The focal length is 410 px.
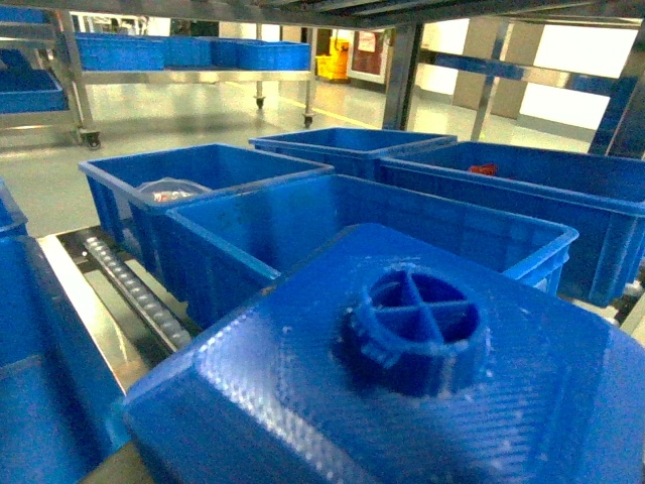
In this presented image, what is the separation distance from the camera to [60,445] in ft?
1.45

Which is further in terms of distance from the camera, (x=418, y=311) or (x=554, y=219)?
(x=554, y=219)

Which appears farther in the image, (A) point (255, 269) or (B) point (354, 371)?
(A) point (255, 269)

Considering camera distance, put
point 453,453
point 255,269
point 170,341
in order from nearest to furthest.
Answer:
point 453,453, point 255,269, point 170,341

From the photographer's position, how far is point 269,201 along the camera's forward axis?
0.67 metres

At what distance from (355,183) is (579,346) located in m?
0.65

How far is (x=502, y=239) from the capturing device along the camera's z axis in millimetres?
577

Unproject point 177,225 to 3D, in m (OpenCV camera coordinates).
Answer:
(-0.193, -0.033, 0.515)

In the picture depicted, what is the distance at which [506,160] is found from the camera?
1.00 m

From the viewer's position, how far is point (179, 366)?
102 mm

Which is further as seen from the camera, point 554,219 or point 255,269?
point 554,219

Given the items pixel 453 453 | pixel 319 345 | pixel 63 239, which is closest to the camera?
pixel 453 453

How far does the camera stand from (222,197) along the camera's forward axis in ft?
2.02

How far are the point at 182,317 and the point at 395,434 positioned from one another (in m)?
0.61

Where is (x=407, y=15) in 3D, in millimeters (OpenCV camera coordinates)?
(200, -610, 1043)

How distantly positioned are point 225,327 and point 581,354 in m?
0.09

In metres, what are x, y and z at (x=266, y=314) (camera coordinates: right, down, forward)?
(-0.018, 0.017, 0.112)

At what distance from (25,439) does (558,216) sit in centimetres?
76.0

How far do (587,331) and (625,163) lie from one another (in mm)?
887

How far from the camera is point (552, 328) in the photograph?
0.357 ft

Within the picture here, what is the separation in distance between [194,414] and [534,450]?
71 mm

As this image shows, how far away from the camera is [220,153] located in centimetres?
98.0

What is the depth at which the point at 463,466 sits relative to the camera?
0.251 feet
